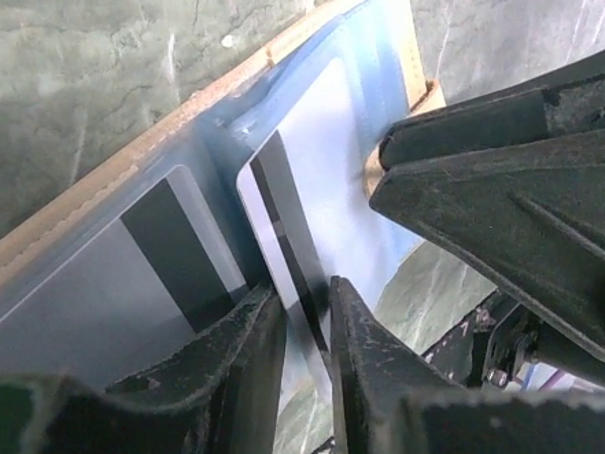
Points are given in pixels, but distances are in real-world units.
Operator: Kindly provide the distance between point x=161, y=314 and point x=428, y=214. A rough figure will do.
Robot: 71 millimeters.
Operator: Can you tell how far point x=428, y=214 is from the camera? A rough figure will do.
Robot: 141 millimeters.
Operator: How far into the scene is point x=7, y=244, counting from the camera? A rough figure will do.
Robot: 97 millimeters.
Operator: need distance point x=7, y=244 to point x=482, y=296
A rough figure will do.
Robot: 260 millimeters.
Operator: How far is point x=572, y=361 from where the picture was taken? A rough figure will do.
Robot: 339 millimeters.
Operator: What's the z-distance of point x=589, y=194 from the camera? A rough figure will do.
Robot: 125 millimeters.
